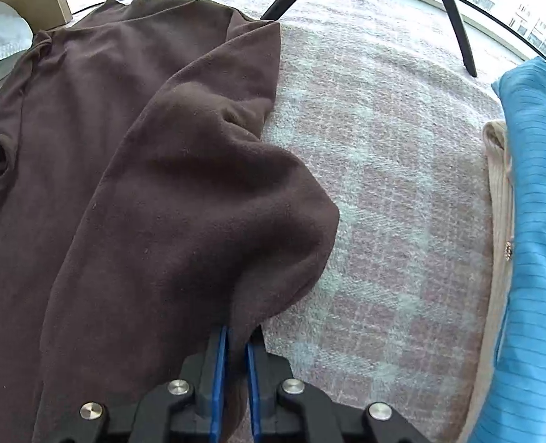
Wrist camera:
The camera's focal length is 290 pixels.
The vector from the point at x=340, y=78 to the checked cloth at pixel x=396, y=180 has a length of 8.5 cm.
The vector from the brown garment at pixel x=142, y=157 to the point at x=366, y=363 has a length of 15.6 cm.
The vector from the point at x=199, y=308 to the point at x=99, y=346 has a length of 5.8 cm.
